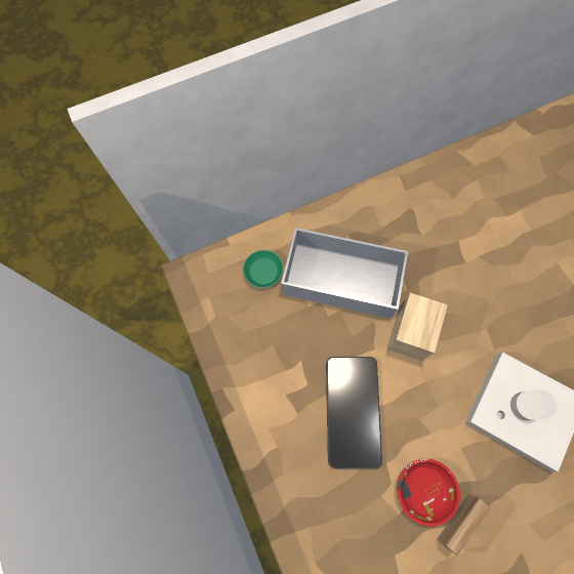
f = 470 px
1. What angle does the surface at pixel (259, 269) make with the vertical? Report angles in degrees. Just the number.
90
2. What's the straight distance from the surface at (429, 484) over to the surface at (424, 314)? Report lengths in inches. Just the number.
8.3
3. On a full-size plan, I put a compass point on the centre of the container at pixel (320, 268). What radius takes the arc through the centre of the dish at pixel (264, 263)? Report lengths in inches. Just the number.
4.4
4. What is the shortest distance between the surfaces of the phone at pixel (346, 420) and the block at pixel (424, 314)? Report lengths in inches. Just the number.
0.9
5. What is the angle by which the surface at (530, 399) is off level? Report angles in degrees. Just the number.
0
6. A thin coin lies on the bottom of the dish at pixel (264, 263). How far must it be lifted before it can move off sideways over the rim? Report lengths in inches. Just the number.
0.4
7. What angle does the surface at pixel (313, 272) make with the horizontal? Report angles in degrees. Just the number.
0
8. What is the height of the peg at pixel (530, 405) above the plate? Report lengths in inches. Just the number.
0.7
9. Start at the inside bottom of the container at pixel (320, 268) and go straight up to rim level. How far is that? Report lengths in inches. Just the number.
1.9
